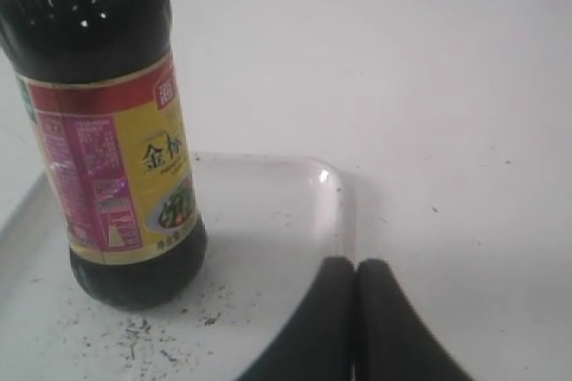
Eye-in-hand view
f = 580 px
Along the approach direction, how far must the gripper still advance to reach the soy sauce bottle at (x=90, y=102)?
roughly 4.6 in

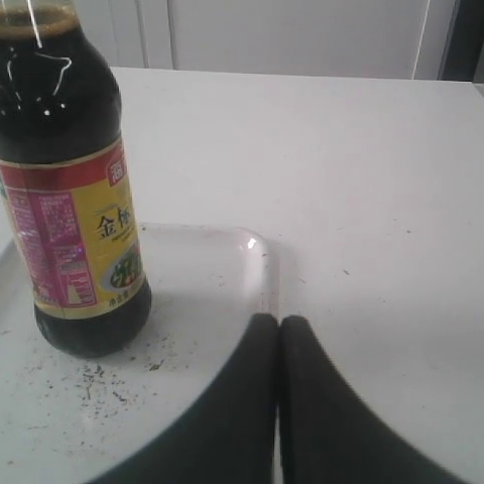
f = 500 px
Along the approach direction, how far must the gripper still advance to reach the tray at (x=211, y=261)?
roughly 9.3 in

